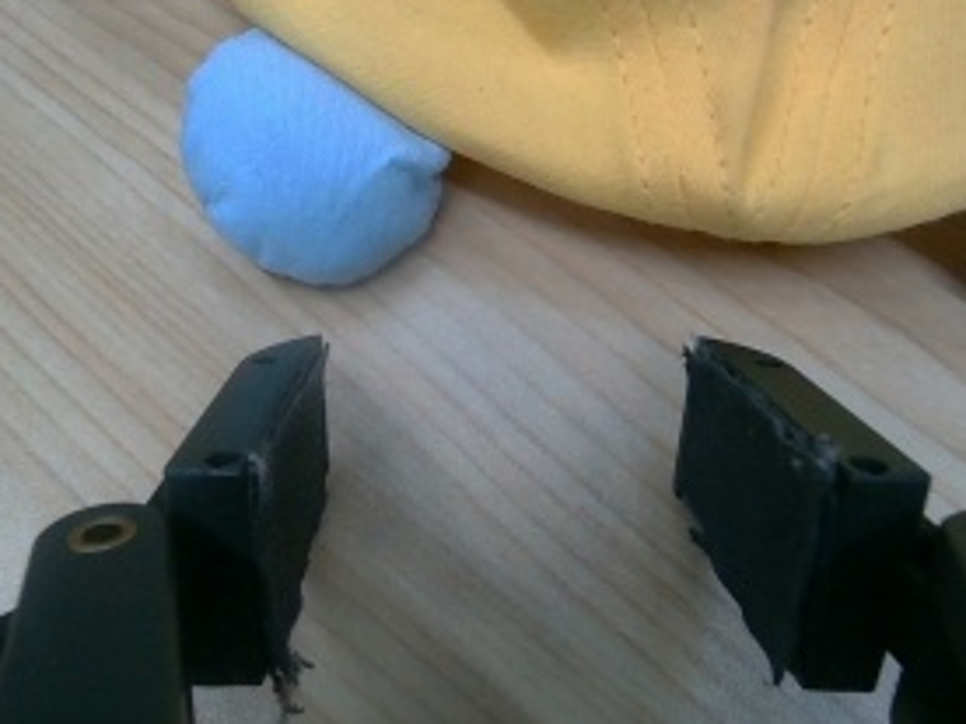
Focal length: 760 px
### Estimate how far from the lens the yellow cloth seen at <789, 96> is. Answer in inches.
Estimated at 4.2 in.

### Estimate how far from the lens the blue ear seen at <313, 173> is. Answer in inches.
Estimated at 4.4 in.

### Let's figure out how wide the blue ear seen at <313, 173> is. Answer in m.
0.040 m

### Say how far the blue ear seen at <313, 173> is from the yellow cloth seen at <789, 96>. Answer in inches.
Approximately 2.7 in.

